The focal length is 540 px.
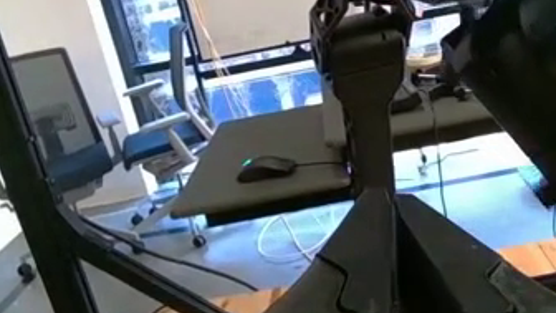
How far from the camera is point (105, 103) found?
3518 millimetres

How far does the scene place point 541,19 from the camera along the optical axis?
17.3 centimetres

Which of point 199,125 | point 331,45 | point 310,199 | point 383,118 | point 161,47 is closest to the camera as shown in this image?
point 331,45

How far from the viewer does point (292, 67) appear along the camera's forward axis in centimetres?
342.3

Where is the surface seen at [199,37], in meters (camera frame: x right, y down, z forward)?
(-0.479, -0.746, 3.392)

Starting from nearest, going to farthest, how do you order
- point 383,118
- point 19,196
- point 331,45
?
point 331,45 → point 383,118 → point 19,196

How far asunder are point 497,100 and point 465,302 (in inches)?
6.71

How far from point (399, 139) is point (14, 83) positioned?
64.4cm

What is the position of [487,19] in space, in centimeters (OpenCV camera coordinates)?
(8.9, -5.9, 21.6)

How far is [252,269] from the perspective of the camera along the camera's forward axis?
264.9 cm

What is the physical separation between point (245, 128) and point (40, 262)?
2.926ft

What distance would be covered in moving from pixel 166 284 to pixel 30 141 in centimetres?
21.9

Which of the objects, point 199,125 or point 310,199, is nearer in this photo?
point 310,199

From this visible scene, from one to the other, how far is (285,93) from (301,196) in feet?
8.076

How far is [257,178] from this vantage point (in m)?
1.139

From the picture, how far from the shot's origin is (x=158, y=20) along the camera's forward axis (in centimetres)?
365.6

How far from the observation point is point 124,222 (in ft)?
11.057

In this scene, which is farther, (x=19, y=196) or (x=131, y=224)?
(x=131, y=224)

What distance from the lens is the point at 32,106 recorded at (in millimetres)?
3243

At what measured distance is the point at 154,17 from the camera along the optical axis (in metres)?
3.655

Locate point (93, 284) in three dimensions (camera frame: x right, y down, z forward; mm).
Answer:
(-229, 159, 727)

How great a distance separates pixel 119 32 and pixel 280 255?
6.363ft

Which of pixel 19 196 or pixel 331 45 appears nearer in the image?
pixel 331 45
